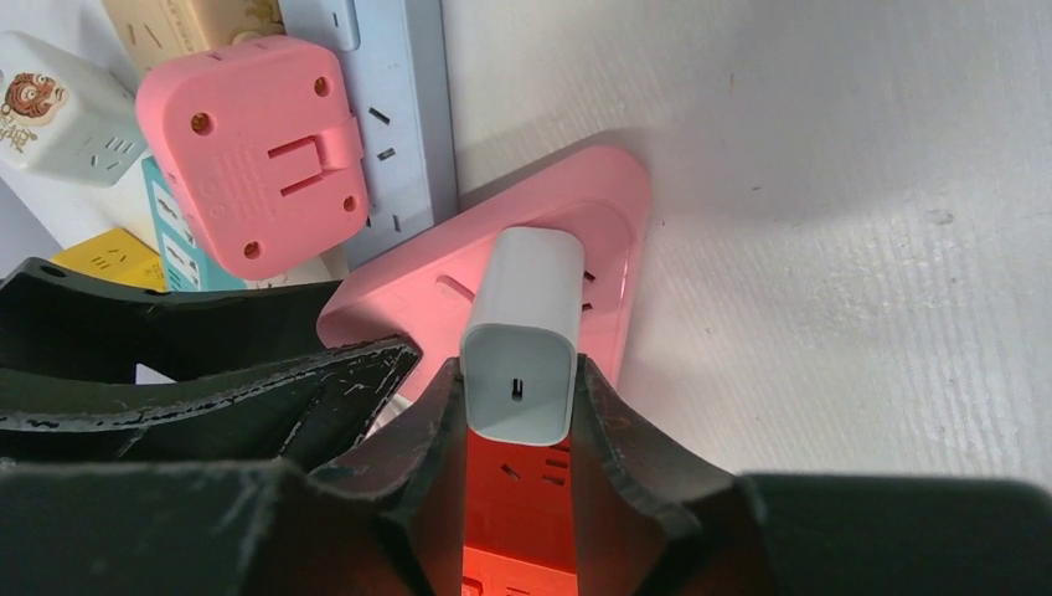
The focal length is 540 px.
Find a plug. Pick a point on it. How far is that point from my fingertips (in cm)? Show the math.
Where the fingertips would meet: at (515, 358), depth ≈ 14.9 cm
Plug: at (521, 335), depth ≈ 12.8 cm
Forward = object depth - fingertip depth = 12.8 - 14.9 = -2.1 cm
Right of the fingertips ≈ 0.2 cm
Down from the fingertips ≈ -0.8 cm
Straight-line distance = sqrt(forward^2 + right^2 + down^2) = sqrt((-2.1)^2 + 0.2^2 + (-0.8)^2) = 2.3 cm
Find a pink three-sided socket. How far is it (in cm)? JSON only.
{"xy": [608, 211], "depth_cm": 15.6}
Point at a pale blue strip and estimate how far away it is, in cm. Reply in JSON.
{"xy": [397, 112], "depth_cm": 17.7}
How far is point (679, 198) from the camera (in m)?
0.17
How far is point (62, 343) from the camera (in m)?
0.20
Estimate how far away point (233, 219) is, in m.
0.16
